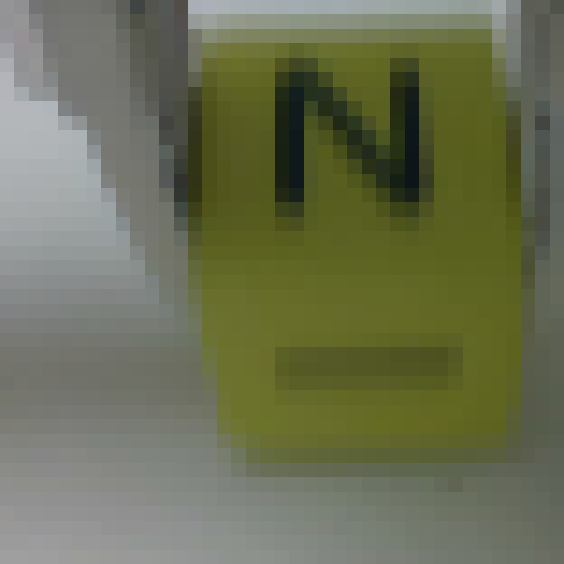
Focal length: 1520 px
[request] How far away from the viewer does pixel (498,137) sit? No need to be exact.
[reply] 19 centimeters
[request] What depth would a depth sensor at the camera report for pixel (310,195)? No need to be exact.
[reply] 18 centimeters
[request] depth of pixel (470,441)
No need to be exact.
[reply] 18 centimeters
